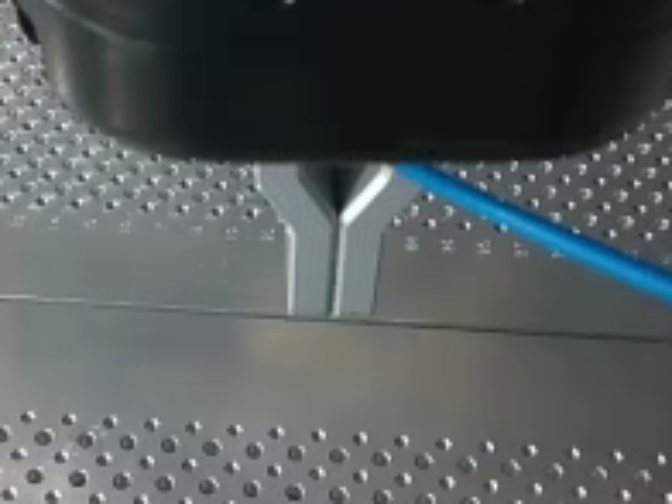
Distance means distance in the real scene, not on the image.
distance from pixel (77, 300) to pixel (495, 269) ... 226 millimetres
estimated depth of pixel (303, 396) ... 512 millimetres
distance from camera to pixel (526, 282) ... 571 millimetres
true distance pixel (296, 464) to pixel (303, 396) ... 38 millimetres
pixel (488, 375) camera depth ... 530 millimetres
